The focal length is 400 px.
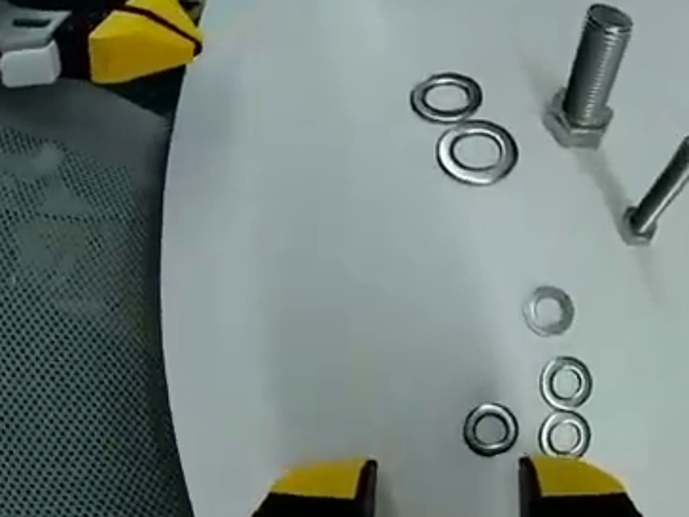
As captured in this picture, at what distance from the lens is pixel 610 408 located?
0.368 ft

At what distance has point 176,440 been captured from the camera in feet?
0.508

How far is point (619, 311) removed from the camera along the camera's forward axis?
124 mm

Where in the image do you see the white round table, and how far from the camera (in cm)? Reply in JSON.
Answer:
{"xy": [311, 288], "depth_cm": 16.4}

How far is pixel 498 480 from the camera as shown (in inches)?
4.53

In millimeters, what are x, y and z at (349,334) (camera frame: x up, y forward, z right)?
(-29, 151, 1)

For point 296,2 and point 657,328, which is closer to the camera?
point 657,328

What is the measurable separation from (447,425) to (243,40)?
0.283 m

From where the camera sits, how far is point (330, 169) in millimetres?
185

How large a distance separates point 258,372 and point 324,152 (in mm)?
106

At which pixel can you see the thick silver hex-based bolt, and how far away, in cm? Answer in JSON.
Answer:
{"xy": [595, 72], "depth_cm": 11.9}

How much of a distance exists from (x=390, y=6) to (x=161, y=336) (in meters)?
0.246

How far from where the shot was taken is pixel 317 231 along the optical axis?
0.173 meters

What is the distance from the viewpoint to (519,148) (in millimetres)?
163

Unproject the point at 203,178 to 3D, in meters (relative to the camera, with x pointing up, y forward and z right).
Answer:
(0.044, 0.208, -0.079)

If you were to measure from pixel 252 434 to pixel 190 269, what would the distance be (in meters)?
0.084

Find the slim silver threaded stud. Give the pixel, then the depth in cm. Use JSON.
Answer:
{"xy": [667, 188], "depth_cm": 9.9}

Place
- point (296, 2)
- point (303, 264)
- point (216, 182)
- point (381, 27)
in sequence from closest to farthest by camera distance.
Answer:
point (303, 264) < point (216, 182) < point (381, 27) < point (296, 2)

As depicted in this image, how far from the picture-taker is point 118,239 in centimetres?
19.8

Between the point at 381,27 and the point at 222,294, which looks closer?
the point at 222,294
